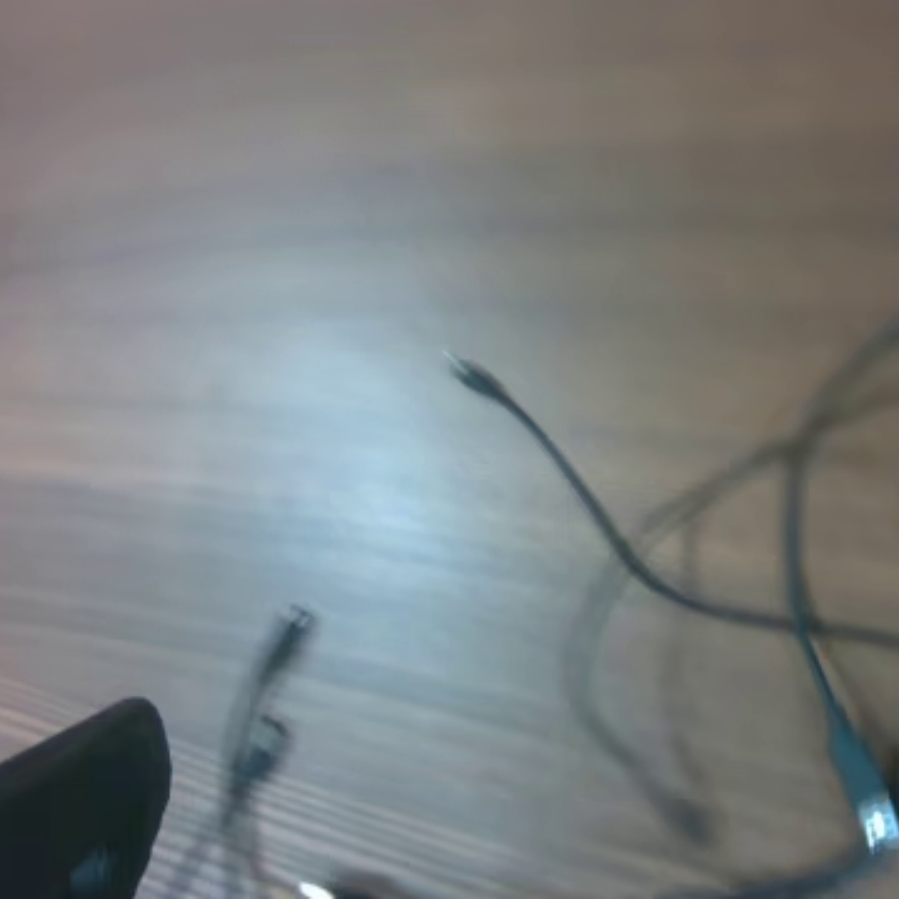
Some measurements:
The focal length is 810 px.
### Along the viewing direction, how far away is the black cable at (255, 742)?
about 0.403 m

